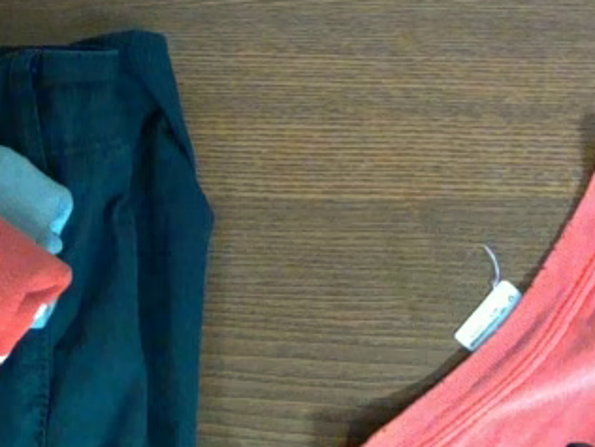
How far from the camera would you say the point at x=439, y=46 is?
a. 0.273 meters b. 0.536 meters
a. 0.273 meters
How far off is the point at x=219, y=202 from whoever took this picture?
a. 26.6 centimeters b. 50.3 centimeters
a. 26.6 centimeters
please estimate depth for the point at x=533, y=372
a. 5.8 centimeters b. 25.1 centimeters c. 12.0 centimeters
b. 25.1 centimeters
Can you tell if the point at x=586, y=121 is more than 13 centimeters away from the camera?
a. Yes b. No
a. Yes
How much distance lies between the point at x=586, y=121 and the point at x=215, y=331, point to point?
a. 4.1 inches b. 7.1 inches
b. 7.1 inches
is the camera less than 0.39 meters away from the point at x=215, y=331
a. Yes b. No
a. Yes
